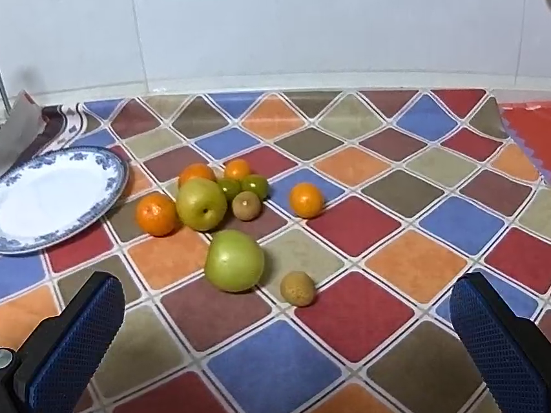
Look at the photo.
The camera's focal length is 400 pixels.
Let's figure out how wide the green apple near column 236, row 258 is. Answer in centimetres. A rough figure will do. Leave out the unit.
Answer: 4
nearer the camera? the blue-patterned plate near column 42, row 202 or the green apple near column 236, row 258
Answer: green apple
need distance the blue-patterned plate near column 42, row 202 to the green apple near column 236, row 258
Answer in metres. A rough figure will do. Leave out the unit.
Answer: 0.29
